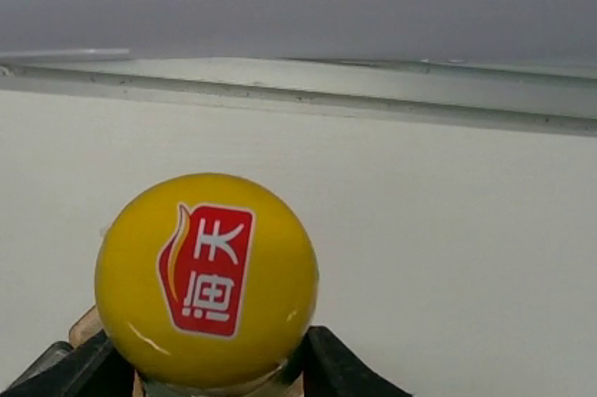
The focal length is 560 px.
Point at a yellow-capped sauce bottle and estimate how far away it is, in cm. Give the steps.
Pixel: (207, 262)
Endpoints: (95, 289), (307, 325)
Apparent size = √((307 - 95)² + (325 - 289)²) = 215 px
Real size ≈ 3.2 cm
Depth = focal length × real size / apparent size = 560 × 3.2 / 215 = 8.3 cm
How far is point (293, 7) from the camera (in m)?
0.32
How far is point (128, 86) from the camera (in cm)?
37.1
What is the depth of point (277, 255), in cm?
7.9
